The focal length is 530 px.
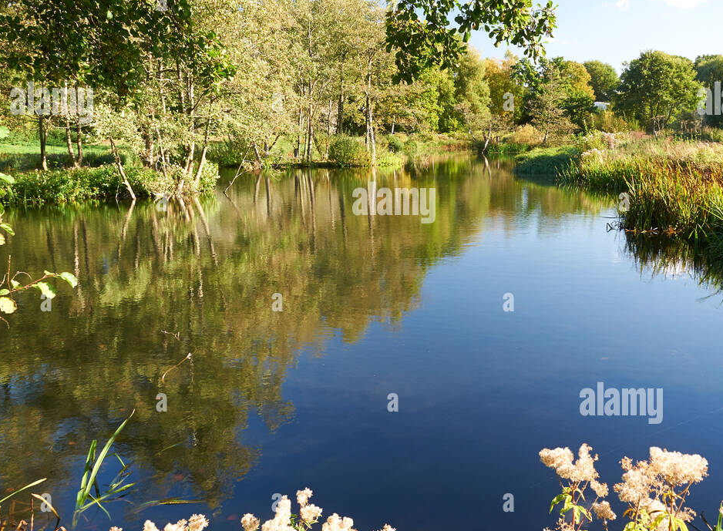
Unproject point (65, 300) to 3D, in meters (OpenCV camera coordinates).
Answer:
(-5.31, 0.61, 9.96)

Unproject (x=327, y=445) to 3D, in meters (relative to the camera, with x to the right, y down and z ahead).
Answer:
(-0.32, 1.73, 5.28)

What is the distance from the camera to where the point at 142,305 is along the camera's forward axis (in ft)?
31.3

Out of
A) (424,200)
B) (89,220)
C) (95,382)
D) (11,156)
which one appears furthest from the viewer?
(11,156)

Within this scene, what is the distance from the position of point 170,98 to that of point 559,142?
35448mm

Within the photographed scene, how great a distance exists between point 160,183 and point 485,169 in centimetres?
2460

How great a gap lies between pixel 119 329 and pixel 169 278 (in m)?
2.87

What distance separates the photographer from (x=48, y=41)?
6.06 metres

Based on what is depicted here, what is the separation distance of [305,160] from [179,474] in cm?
3972

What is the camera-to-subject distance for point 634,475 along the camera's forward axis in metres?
2.54

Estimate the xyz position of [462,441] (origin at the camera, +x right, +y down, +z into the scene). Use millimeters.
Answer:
(989, 1707, 5220)

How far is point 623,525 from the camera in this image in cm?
388

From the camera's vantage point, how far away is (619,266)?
11516 mm

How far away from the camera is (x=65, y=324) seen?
8738mm

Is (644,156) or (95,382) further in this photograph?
(644,156)

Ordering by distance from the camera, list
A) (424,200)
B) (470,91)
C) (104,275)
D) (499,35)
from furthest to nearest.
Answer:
(470,91), (424,200), (104,275), (499,35)

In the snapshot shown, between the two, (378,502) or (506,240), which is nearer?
(378,502)

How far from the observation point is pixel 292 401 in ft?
20.2

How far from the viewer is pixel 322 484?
15.3 ft

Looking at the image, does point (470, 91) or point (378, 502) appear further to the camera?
point (470, 91)

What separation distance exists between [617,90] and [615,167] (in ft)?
182

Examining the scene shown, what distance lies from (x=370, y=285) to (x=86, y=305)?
5.05 meters

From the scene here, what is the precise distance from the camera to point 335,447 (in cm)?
524
